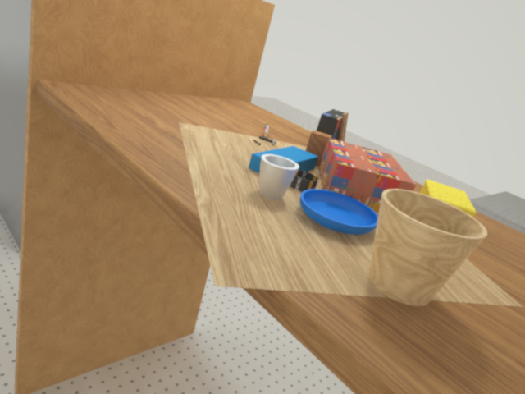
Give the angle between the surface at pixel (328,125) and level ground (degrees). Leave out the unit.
90
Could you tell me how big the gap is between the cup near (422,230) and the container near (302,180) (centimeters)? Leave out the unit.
17.7
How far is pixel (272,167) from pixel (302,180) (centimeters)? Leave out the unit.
8.7
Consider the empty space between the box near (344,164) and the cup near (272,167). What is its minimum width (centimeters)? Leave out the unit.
5.9
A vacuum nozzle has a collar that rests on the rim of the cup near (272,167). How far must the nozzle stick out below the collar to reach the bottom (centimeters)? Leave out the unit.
4.4
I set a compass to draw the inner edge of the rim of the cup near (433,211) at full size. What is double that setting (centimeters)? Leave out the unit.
9.0
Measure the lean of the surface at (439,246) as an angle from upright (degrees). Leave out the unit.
11
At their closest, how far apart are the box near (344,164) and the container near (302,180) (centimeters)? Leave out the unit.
1.3
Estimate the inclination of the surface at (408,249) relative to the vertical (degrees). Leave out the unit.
11
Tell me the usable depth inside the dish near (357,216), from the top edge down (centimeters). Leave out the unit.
1.4
